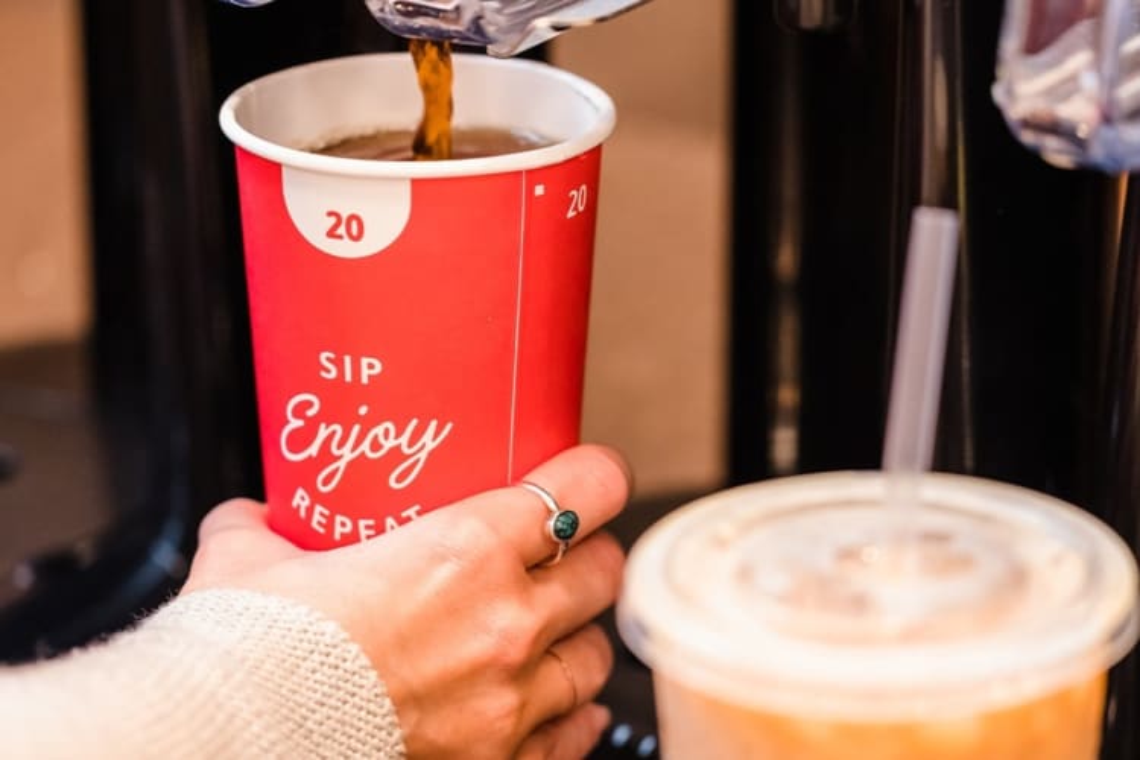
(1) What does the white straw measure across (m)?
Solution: 0.009 meters.
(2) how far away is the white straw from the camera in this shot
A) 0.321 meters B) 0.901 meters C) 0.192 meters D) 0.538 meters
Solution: D) 0.538 meters
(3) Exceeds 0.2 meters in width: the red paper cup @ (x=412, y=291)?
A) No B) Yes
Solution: A) No
